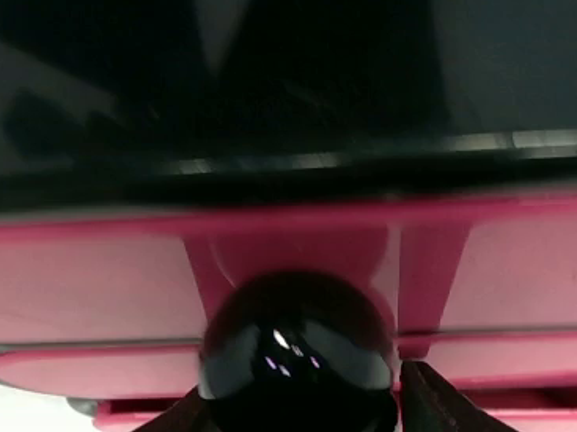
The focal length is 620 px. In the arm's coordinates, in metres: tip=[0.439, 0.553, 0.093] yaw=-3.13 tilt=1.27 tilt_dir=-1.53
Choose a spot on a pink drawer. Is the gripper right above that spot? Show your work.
Pink drawer: at (3, 289)
Where the gripper would land: (316, 382)
Error right in the picture ≈ -0.046 m
Error up in the picture ≈ 0.002 m
Picture right, in the arm's axes = (cos(yaw), sin(yaw)) = (cos(-3.13), sin(-3.13)) = (-1.000, -0.012)
Picture up, in the arm's axes = (-sin(yaw), cos(yaw)) = (0.012, -1.000)
Move = error right × picture right + error up × picture up = -0.046 × (-1.000, -0.012) + 0.002 × (0.012, -1.000) = (0.046, -0.001) m
New position = tip + move = (0.439, 0.553) + (0.046, -0.001) = (0.485, 0.552) m
Distance to move = √(0.046² + (-0.001)²) = 0.046 m
Lined up (within 0.02 m)? 0.046 ≥ 0.02, so no
